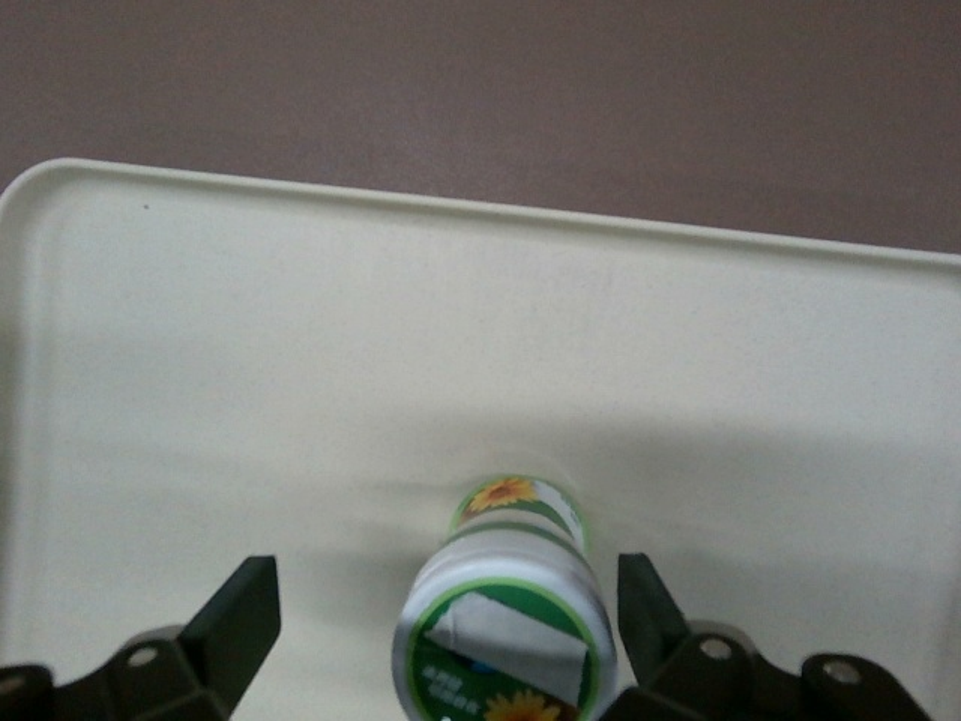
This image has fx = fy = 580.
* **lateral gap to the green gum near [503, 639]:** 14 mm right.
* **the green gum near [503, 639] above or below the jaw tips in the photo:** Below.
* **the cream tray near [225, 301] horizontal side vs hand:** Left.
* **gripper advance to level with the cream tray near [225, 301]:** 83 mm.
